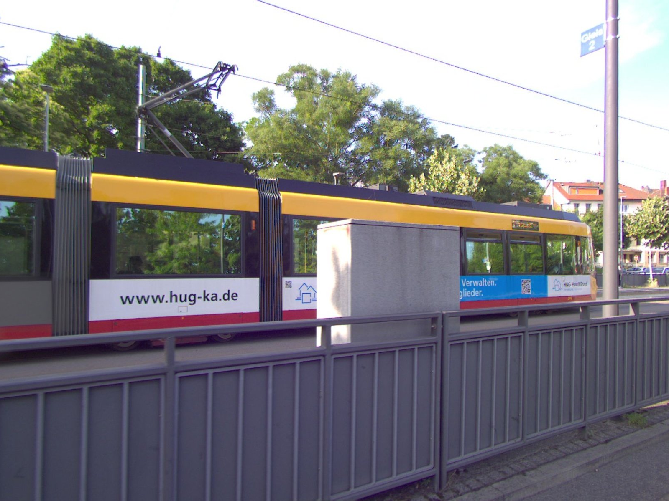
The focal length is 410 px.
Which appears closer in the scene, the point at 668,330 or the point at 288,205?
the point at 668,330

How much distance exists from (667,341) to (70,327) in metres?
7.85

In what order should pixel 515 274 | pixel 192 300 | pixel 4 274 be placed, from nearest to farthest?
pixel 4 274 < pixel 192 300 < pixel 515 274

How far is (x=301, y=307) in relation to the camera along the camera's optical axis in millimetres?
8636

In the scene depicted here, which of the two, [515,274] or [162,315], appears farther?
[515,274]

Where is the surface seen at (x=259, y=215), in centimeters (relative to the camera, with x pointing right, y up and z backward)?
(-152, 68, -829)

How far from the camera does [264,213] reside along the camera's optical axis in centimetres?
840

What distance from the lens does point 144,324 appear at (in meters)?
7.10

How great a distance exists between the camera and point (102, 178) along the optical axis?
6894mm

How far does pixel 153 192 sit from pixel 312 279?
5918 mm

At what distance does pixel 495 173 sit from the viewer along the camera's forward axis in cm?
3224

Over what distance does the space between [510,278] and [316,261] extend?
11.0 m

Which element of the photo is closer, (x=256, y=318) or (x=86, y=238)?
(x=86, y=238)

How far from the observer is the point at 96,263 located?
22.2ft

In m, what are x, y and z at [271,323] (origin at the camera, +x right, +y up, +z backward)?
(-1.29, -1.46, -8.49)

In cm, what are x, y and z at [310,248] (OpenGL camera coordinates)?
(-14, 1, -241)

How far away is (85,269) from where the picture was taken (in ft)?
21.6

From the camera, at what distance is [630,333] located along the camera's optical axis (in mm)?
3318

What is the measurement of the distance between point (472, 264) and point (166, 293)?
26.3 feet

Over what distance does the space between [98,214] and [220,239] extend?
3.63 metres

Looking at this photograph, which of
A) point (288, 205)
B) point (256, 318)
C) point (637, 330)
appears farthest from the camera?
point (288, 205)

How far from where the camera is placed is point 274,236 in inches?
332

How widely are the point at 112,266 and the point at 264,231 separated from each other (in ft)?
9.21
